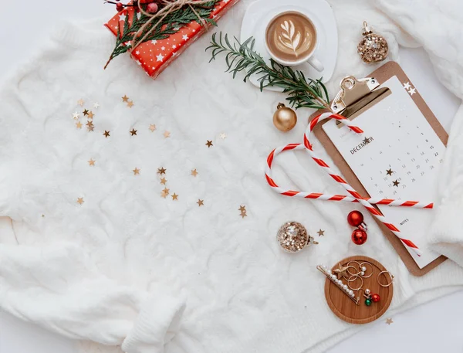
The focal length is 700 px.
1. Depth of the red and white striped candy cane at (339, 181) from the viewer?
952 millimetres
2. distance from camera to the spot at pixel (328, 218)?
958 millimetres
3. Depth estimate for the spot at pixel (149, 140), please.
974 millimetres
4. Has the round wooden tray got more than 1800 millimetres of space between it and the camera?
no
